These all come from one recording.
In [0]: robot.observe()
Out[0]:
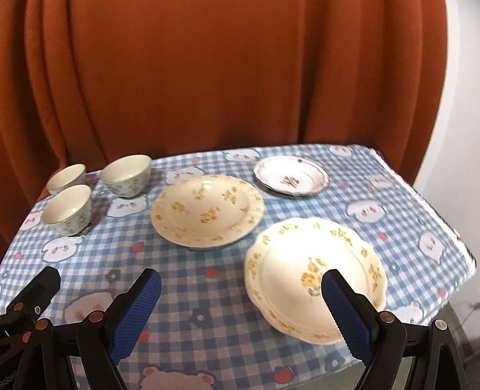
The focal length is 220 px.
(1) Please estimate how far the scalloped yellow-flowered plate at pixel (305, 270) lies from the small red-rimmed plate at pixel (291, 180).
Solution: 257 mm
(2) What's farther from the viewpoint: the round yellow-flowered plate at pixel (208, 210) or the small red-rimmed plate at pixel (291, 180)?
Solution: the small red-rimmed plate
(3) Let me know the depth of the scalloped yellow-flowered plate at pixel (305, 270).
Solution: 301 mm
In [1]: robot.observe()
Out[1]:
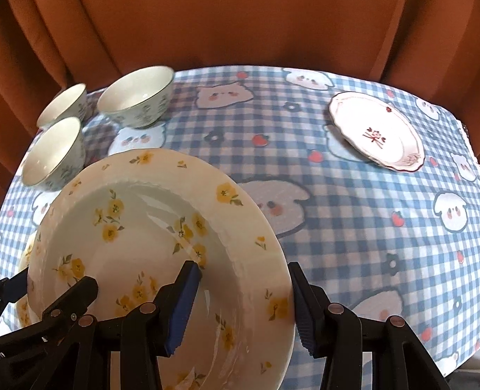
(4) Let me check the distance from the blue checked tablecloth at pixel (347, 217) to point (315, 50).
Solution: 350 mm
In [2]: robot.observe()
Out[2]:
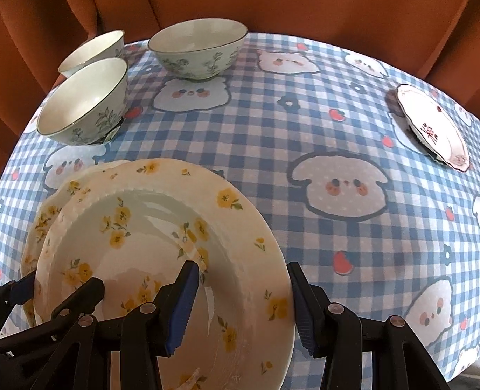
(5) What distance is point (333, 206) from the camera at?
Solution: 194 mm
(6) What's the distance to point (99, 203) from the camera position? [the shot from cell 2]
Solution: 136 mm
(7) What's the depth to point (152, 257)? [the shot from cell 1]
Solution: 134 mm
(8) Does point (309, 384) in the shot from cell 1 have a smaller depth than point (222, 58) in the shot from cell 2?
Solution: yes
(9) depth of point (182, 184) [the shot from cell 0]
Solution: 441 mm
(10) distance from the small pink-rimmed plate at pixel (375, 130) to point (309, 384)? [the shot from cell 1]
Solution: 375 mm
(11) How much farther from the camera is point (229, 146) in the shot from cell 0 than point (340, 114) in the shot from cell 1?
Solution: 350 mm
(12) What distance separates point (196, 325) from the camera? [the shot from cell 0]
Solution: 237 mm
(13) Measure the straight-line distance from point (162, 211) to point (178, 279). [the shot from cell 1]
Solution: 52 mm
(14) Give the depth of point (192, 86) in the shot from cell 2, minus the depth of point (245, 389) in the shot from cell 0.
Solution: 96 mm
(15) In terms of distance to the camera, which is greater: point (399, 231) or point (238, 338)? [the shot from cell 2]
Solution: point (399, 231)
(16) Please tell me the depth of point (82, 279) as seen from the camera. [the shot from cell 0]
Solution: 273 mm
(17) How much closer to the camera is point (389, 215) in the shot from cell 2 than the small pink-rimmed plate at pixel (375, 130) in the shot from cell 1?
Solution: 112 mm
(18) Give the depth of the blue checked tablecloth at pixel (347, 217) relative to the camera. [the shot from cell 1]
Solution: 232 mm
